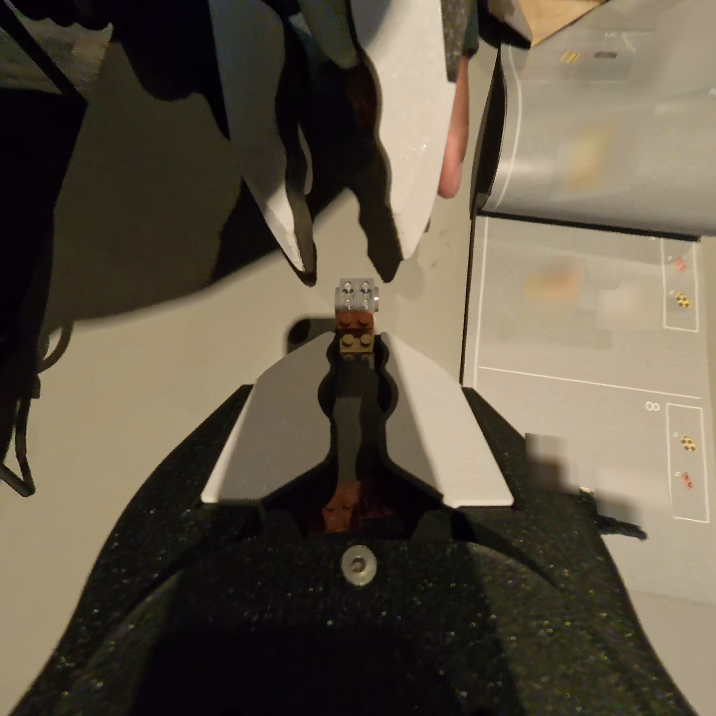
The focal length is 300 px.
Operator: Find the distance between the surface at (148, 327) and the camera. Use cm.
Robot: About 16.4 cm.
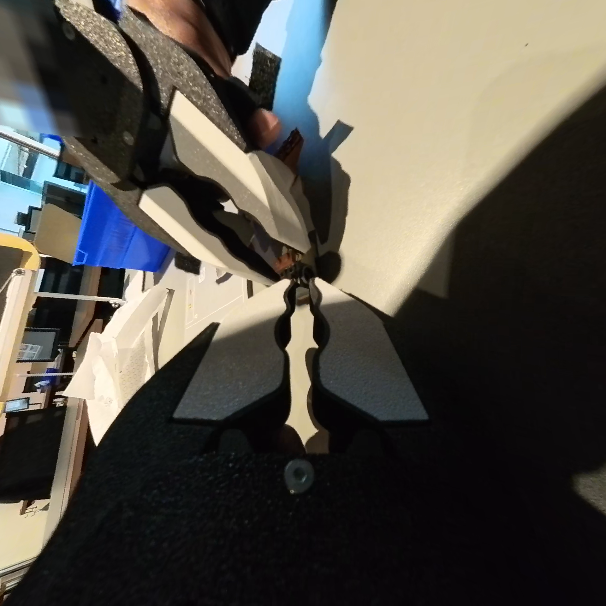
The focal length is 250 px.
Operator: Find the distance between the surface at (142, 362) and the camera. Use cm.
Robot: About 34.4 cm.
